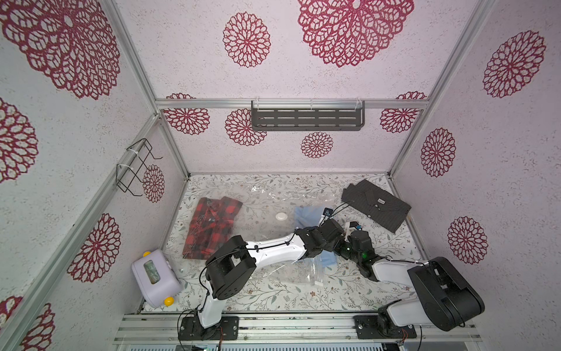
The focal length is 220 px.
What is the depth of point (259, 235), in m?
1.00
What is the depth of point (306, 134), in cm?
109.4
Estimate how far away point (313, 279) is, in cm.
82.1
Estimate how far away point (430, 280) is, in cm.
46.5
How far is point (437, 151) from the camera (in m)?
0.94
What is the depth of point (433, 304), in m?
0.45
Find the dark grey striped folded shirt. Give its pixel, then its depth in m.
(371, 200), 1.095 m
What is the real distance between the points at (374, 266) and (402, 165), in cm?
76.0
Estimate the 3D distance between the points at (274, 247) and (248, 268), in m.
0.10
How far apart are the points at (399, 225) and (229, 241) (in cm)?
83.5
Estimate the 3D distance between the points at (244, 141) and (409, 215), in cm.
93.2
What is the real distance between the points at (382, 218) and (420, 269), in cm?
56.0
